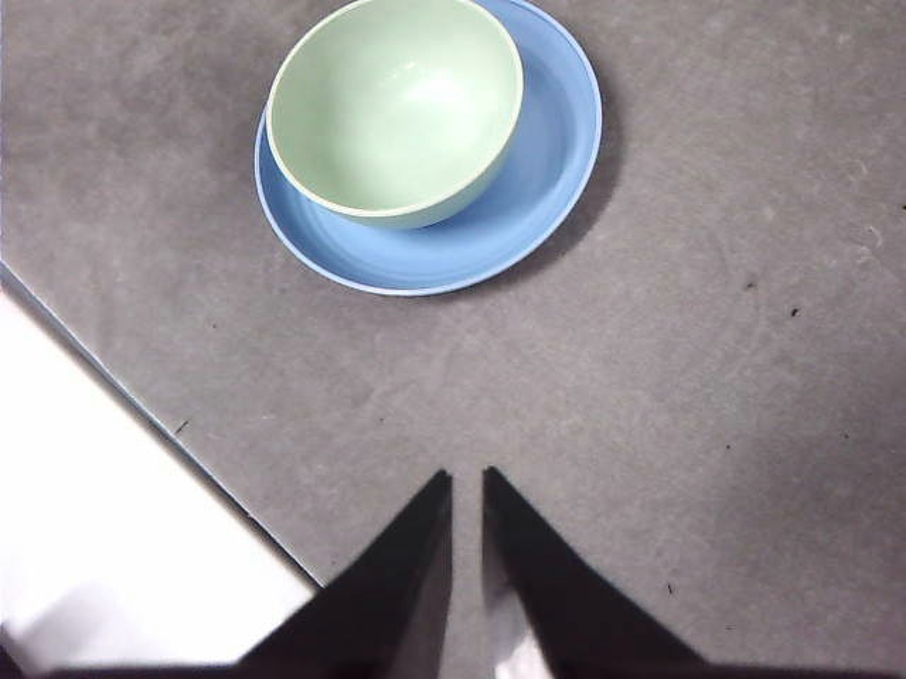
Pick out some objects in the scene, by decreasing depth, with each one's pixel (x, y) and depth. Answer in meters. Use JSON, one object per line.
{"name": "light green bowl", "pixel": [385, 113], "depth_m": 0.385}
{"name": "blue plate", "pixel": [551, 160], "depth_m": 0.364}

